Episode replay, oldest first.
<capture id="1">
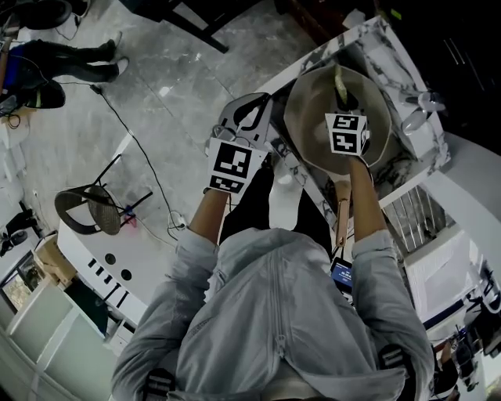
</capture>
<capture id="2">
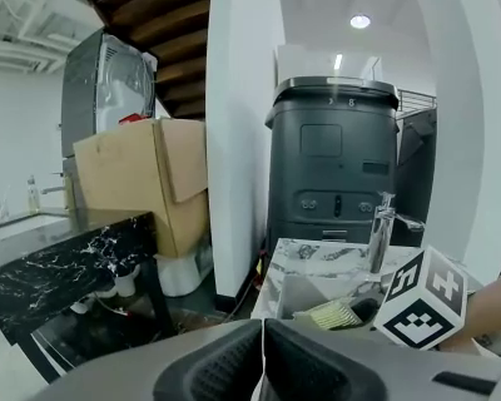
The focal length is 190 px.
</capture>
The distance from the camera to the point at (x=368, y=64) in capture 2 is 3169 millimetres.
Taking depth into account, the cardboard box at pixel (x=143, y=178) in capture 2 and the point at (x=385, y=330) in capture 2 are 689 millimetres apart.
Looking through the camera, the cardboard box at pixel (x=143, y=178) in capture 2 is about 581 millimetres away.
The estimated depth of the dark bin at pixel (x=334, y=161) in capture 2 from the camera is 707 millimetres.
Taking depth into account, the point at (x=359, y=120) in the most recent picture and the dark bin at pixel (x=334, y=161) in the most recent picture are 191 millimetres apart.
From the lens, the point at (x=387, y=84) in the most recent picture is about 583 millimetres away.
